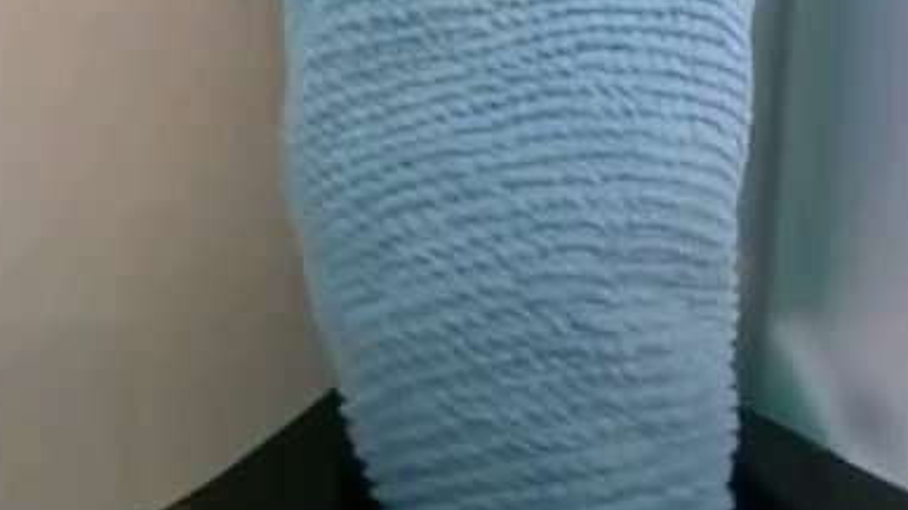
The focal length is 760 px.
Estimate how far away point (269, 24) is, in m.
0.11
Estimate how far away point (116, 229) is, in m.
0.11
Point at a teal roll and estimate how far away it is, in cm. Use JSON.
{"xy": [535, 506], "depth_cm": 6.5}
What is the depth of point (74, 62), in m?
0.11
